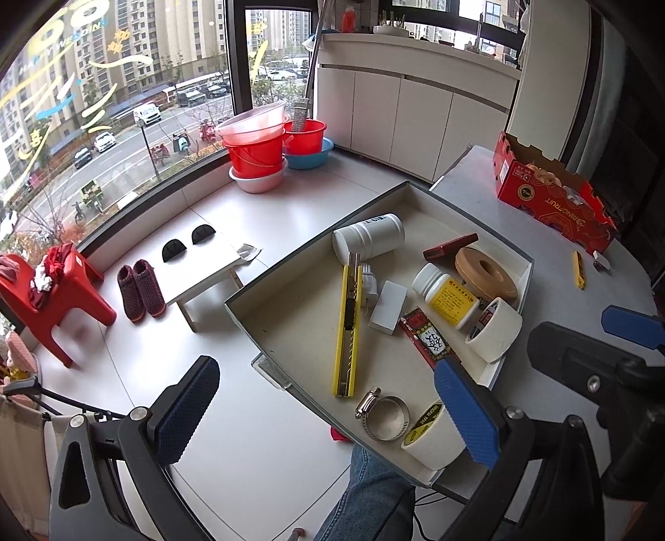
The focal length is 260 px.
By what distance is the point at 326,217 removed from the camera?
1186 millimetres

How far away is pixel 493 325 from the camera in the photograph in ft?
0.57

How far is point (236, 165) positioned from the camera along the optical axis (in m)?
1.20

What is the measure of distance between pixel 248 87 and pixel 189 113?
354mm

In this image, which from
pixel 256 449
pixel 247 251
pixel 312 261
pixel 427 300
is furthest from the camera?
pixel 247 251

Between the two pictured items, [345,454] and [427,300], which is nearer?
[427,300]

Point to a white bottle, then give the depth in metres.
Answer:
(369,238), 0.244 metres

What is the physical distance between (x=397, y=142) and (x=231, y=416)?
1.49 meters

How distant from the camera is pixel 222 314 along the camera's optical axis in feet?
2.70

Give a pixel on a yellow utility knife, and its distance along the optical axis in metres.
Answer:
[347,316], 0.204 metres

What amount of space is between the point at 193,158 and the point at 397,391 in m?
1.51

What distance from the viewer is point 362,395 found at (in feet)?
0.60

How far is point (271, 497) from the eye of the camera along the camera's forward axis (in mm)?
461

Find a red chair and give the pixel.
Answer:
[52, 296]

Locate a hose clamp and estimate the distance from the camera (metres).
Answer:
[385,411], 0.174 metres

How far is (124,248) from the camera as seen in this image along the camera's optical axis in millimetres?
1008

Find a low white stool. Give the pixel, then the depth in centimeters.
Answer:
[199, 266], 71.9 centimeters

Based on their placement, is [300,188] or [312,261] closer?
[312,261]

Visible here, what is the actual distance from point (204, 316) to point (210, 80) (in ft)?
4.03

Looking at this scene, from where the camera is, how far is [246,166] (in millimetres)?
1186

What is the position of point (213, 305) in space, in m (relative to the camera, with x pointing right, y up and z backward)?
(-0.424, -0.123, -0.846)

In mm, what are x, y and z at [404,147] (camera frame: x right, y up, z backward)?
(407, 696, -1297)

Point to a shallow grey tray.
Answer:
[526,266]
